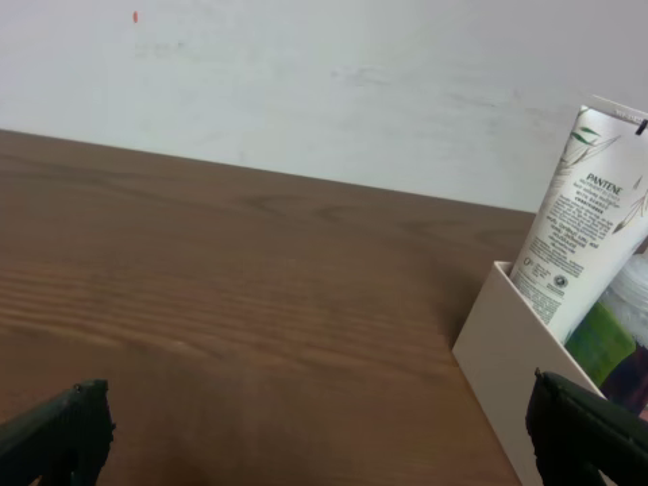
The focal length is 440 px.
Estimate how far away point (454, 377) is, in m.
0.337
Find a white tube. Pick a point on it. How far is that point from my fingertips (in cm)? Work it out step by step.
Where the fingertips would meet: pixel (305, 399), depth ≈ 9.5 cm
White tube: pixel (636, 155), depth ≈ 23.7 cm
Ahead = object depth - fingertip depth = 23.7 - 9.5 = 14.2 cm
Right of the fingertips ≈ 18.0 cm
Down from the fingertips ≈ -8.2 cm
Straight-line distance = sqrt(ahead^2 + right^2 + down^2) = sqrt(14.2^2 + 18.0^2 + (-8.2)^2) = 24.3 cm
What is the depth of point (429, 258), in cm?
48.4
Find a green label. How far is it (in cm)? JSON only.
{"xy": [600, 344], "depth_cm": 27.7}
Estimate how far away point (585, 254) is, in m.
0.259
